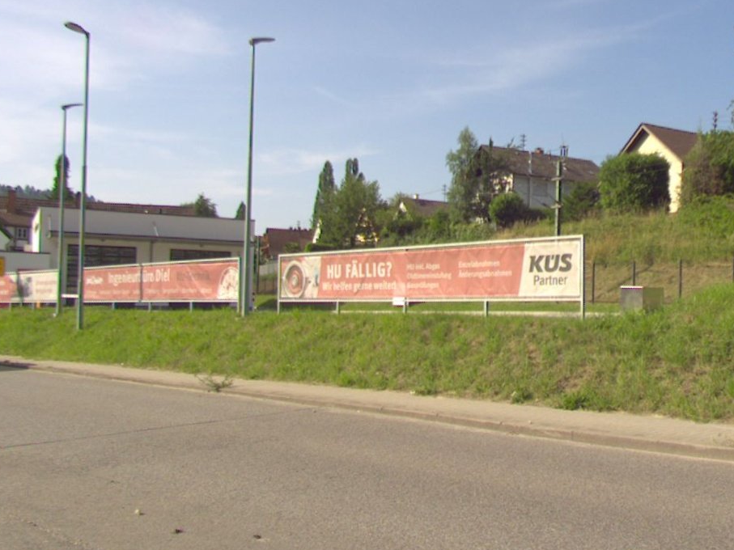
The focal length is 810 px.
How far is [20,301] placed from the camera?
25.3 meters

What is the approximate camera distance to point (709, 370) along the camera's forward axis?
868cm

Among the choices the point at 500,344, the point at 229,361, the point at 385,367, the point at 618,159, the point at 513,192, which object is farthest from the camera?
the point at 513,192

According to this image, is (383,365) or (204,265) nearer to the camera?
(383,365)

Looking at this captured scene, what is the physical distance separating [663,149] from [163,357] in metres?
51.7

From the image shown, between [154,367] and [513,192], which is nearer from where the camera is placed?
[154,367]

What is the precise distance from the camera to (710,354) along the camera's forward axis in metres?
9.01

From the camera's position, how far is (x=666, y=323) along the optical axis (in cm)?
1000

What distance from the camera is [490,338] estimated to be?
1162 centimetres

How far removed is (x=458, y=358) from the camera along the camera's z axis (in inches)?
449

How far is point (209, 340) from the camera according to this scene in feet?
51.5

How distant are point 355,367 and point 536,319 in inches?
106

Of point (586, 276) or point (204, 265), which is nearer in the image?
point (586, 276)

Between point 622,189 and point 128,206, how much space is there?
111 ft

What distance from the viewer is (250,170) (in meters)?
18.4

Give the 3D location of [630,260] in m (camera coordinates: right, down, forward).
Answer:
(3.98, -0.21, 11.77)

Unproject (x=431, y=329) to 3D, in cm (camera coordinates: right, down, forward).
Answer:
(102, 82, 1250)

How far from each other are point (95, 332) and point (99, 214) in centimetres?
3897

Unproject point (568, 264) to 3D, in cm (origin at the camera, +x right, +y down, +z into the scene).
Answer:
(315, -16, 1229)

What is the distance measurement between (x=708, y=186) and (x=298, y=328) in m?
45.4

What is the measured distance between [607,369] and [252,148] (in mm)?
11006

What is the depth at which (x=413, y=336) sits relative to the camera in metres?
12.6

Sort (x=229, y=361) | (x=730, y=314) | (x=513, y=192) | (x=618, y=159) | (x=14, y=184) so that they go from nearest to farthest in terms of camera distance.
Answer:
1. (x=730, y=314)
2. (x=229, y=361)
3. (x=618, y=159)
4. (x=513, y=192)
5. (x=14, y=184)
